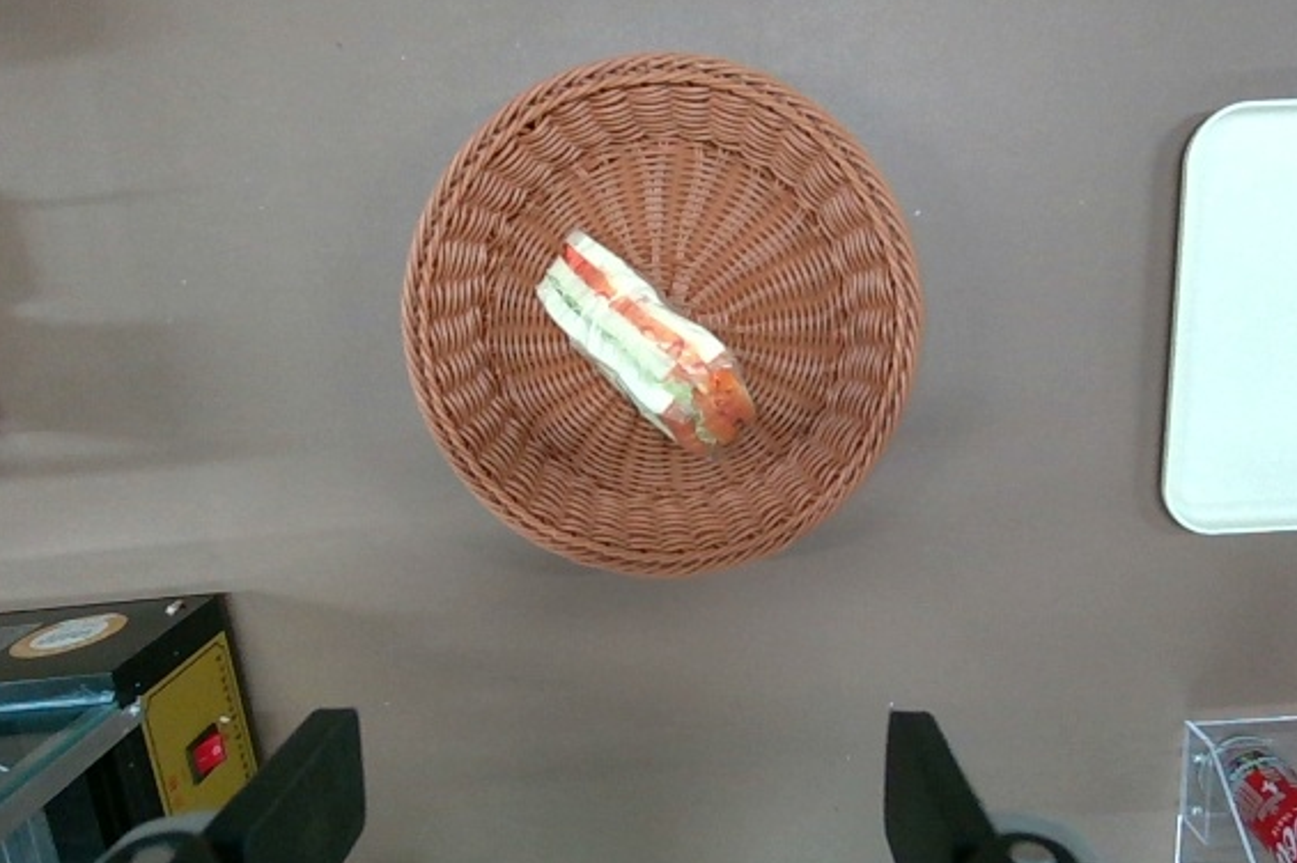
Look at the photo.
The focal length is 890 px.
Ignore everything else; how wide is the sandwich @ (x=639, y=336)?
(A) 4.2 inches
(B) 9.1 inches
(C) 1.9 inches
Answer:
(C) 1.9 inches
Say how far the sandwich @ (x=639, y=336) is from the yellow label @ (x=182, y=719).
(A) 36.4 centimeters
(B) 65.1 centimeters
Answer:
(A) 36.4 centimeters
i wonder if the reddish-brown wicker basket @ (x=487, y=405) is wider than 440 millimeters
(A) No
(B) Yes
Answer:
(A) No
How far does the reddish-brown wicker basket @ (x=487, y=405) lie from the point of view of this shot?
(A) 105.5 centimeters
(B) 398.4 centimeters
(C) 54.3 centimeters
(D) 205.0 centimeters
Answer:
(C) 54.3 centimeters
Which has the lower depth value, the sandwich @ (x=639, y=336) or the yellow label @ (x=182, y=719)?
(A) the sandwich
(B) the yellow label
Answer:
(A) the sandwich
